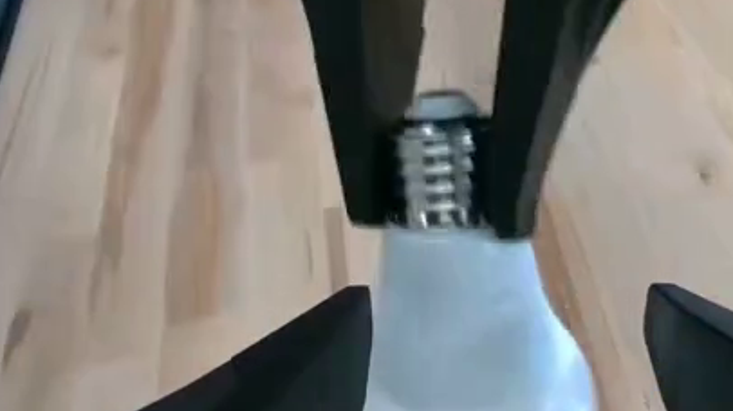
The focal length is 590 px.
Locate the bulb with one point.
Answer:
(466, 357)

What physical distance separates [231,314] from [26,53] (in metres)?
0.298

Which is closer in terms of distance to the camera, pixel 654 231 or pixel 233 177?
pixel 654 231

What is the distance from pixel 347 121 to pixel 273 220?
0.212 m

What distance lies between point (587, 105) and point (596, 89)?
0.50 inches

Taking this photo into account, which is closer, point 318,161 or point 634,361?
point 634,361

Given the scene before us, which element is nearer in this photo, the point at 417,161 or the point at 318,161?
the point at 417,161

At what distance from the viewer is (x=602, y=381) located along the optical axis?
0.240 meters

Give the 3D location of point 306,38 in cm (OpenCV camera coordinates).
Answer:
(-3.9, -11.2, 40.3)

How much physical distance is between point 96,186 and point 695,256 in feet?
1.124

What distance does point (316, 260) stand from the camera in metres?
0.312

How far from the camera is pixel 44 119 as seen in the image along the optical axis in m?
0.428

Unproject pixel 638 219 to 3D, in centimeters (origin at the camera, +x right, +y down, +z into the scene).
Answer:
(13.4, 0.7, 27.2)

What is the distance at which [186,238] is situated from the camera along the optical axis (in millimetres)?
343

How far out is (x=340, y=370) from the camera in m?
0.087

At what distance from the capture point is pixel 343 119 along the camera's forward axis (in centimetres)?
12.8

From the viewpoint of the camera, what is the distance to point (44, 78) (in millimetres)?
452

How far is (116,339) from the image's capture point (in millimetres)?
322
